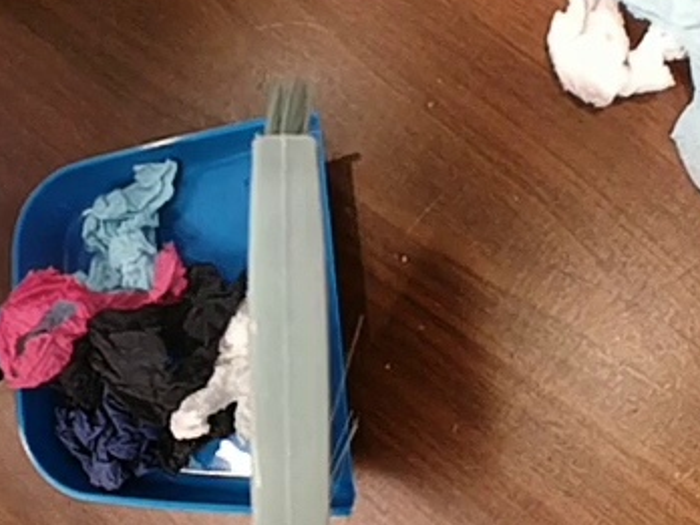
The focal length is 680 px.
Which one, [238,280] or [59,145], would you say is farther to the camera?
[59,145]

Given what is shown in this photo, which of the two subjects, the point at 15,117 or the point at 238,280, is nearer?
the point at 238,280

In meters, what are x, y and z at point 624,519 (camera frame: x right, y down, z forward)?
(0.089, 0.080, 0.195)

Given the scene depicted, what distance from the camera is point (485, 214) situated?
21.8 centimetres

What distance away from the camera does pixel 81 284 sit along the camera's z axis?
21.1cm

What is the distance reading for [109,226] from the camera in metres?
0.224

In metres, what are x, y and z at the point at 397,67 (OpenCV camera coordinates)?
(0.017, -0.067, 0.231)

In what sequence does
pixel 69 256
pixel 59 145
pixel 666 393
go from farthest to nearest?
pixel 59 145 → pixel 69 256 → pixel 666 393

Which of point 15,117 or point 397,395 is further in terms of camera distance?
point 15,117

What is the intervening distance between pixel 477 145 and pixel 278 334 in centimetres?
15.3

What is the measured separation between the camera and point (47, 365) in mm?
203

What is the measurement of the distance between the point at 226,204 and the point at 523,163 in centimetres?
10.0

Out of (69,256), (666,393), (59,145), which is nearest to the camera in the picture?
(666,393)

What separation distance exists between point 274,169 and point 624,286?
14.4 cm

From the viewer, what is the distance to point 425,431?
0.215m

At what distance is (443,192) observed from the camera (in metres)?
0.222

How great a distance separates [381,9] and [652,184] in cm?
11.1

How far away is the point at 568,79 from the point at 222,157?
0.118m

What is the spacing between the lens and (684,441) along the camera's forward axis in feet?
0.634

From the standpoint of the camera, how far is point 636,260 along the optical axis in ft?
0.668

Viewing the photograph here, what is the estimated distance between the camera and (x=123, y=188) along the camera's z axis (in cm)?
23.1

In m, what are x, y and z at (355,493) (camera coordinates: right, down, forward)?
(0.002, 0.076, 0.217)

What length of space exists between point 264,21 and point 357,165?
6.9 cm
